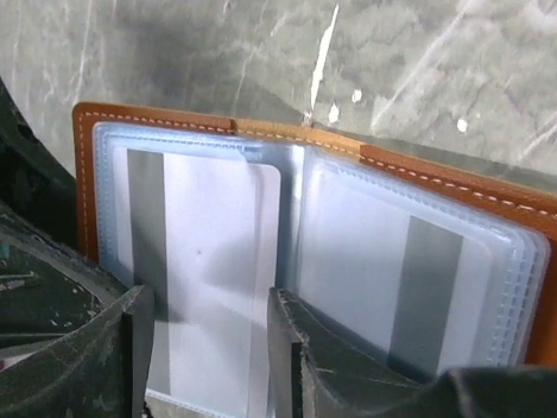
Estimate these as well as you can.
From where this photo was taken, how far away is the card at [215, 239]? ~14.8 centimetres
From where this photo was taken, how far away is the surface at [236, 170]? ~14.0 centimetres
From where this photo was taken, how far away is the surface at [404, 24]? ~11.4 centimetres
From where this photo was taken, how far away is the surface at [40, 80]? ~35.0 centimetres
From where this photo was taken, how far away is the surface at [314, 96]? ~13.8 centimetres
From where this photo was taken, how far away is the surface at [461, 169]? ~10.8 centimetres
